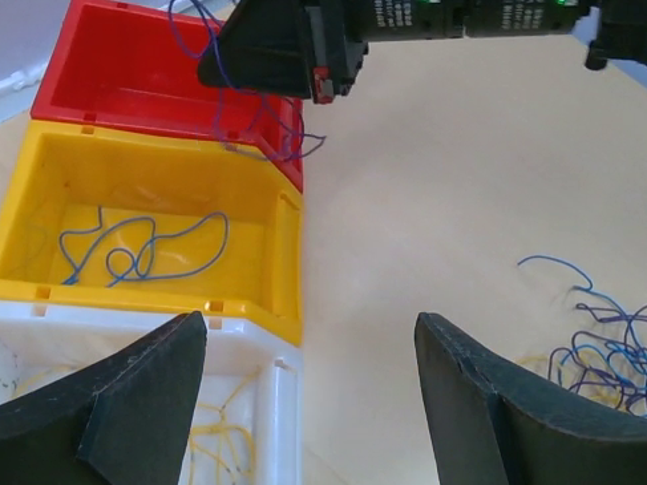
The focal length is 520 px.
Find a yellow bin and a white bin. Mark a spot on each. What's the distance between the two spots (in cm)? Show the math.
Yellow bin: at (93, 192), depth ≈ 35.5 cm
White bin: at (11, 347), depth ≈ 28.0 cm
Difference across the image ≈ 9.6 cm
Depth difference = 35.5 - 28.0 = 7.5 cm
Total distance = √(difference across the image² + depth difference²) = √(9.6² + 7.5²) = 12.2 cm
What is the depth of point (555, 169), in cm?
52.0
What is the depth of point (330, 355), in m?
0.371
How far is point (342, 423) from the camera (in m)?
0.350
